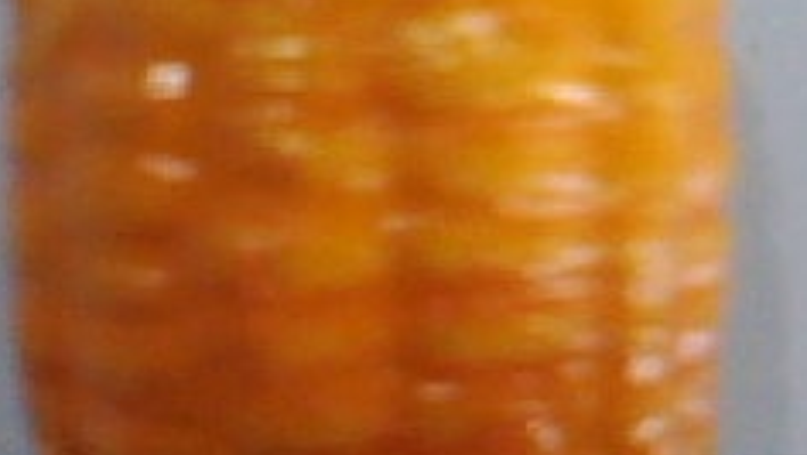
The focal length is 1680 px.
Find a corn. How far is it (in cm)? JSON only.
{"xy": [371, 162], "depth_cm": 8.2}
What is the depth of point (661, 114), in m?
0.087
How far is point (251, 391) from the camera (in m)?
0.084
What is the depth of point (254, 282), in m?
0.083
